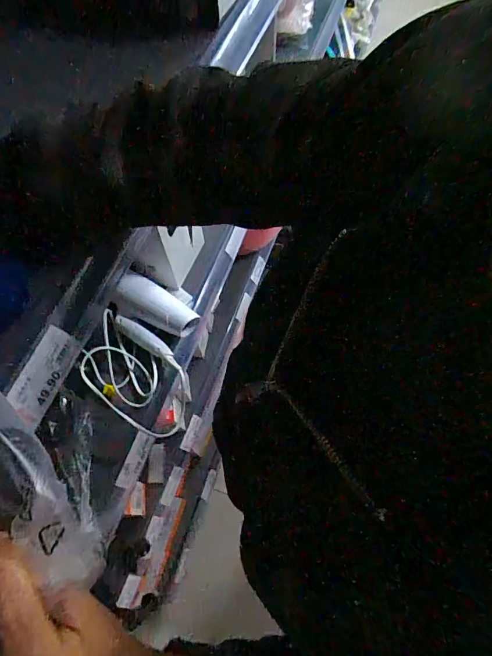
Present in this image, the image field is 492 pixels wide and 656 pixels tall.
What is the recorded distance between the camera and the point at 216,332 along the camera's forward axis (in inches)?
45.48

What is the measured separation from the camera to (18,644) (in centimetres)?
18.3

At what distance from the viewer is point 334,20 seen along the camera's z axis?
1.18m

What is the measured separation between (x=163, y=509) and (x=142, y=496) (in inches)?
2.90

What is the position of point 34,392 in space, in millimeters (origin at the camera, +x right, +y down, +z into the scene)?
(-187, 57, 344)

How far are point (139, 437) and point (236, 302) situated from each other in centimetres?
59.1

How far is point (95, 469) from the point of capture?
23.83 inches

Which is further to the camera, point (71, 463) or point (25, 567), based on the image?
point (71, 463)

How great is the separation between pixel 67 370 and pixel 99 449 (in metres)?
0.30

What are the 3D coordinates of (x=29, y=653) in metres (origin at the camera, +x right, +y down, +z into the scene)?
(-0.102, 0.153, 0.183)

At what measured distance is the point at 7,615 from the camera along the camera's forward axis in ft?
0.61

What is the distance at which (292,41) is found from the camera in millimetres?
1099

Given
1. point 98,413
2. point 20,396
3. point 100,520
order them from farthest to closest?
point 98,413
point 100,520
point 20,396

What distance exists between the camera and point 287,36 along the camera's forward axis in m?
1.07

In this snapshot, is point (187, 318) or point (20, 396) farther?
point (187, 318)

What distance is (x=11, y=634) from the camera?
184mm

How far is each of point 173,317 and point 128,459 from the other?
0.25 metres

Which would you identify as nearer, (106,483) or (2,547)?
(2,547)

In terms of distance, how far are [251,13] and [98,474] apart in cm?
72.0

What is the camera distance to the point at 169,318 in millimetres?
689

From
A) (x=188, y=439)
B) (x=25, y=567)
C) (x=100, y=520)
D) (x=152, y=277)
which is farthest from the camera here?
(x=188, y=439)

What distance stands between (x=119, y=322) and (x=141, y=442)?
21.3cm

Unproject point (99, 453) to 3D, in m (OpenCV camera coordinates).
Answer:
(-0.234, 0.200, 0.619)
